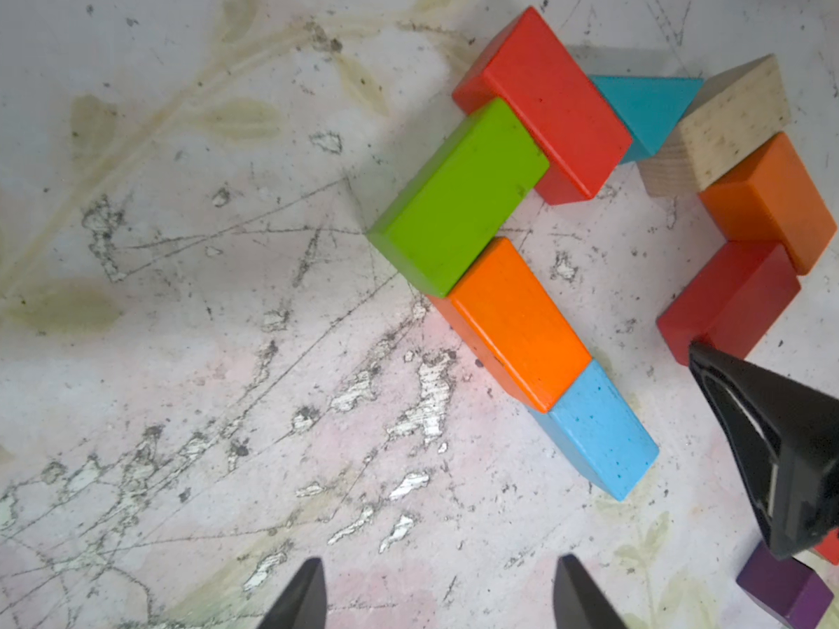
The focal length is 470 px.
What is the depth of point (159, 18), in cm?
14.7
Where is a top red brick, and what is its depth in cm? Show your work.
Position in the image: (527, 71)
Endpoints: (486, 46), (607, 178)
Apparent size = √((607 - 486)² + (178 - 46)²) = 179 px
Real size ≈ 6.1 cm
Depth = focal length × real size / apparent size = 470 × 6.1 / 179 = 16.0 cm
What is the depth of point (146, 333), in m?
0.156
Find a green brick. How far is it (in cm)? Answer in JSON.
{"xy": [461, 196], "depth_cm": 15.7}
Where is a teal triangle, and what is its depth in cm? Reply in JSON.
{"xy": [648, 103], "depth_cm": 17.9}
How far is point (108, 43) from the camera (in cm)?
14.3
